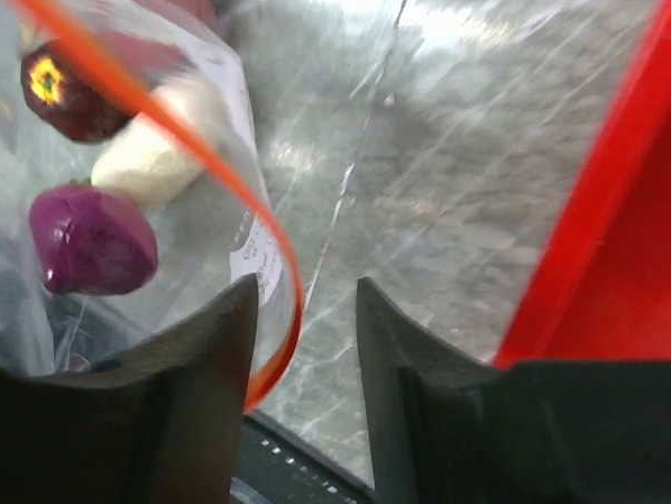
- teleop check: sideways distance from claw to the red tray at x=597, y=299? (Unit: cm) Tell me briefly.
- For the red tray at x=597, y=299: 14.0 cm to the right.
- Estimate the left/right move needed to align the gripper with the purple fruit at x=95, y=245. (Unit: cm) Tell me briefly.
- Approximately 12.1 cm to the left.
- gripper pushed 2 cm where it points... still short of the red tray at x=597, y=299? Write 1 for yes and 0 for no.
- 1
